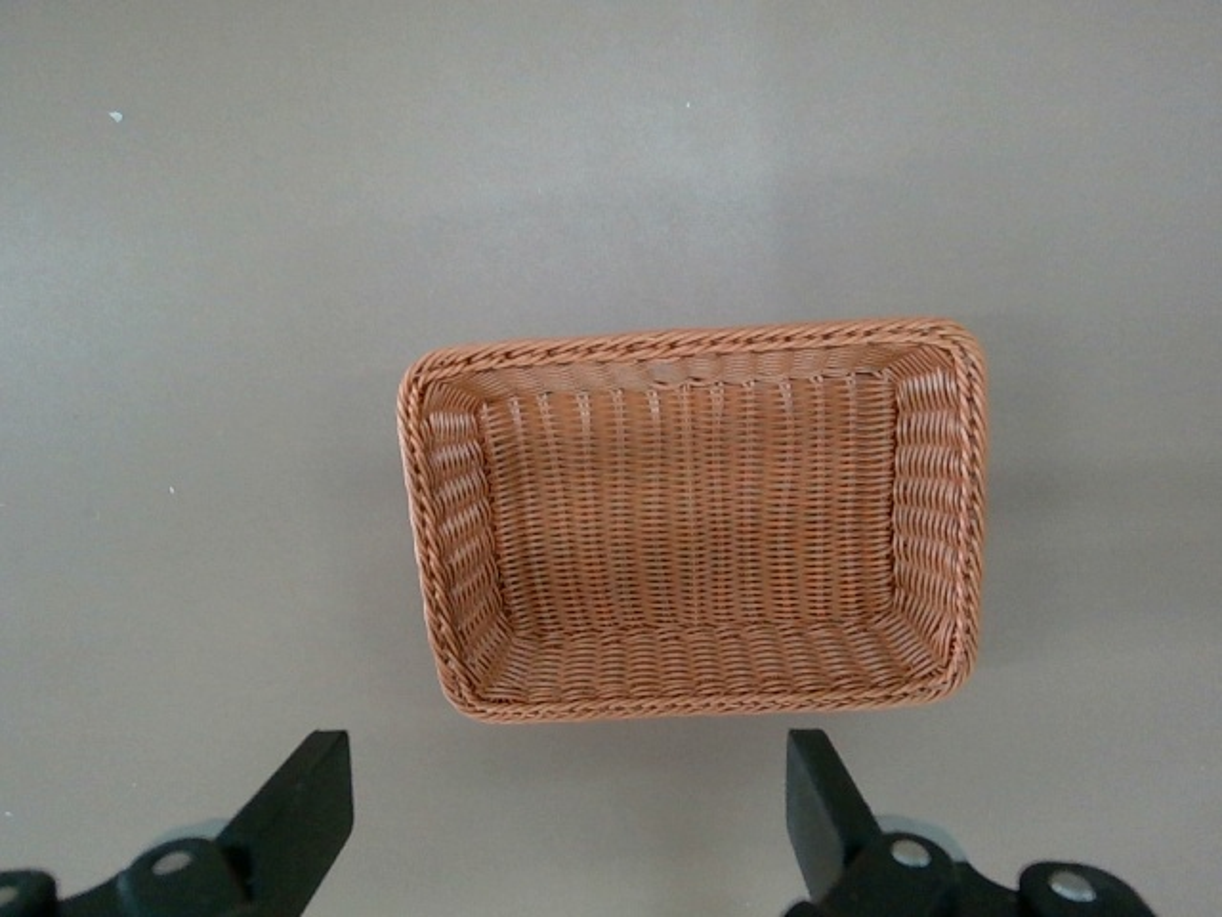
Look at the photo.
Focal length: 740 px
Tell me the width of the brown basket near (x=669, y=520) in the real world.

Approximately 0.232 m.

